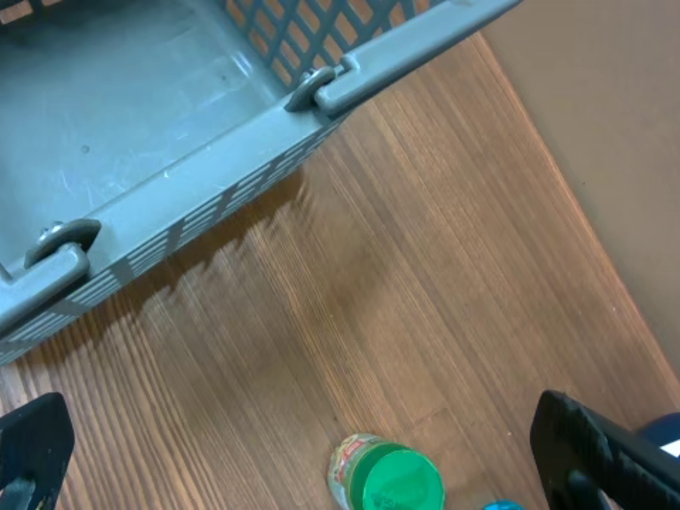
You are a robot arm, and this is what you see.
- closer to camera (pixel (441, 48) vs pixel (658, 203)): Pixel (441, 48)
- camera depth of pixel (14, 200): 340 millimeters
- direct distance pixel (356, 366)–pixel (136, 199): 330 millimeters
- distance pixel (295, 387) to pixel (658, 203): 427 millimeters
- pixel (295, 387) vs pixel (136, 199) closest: Pixel (136, 199)
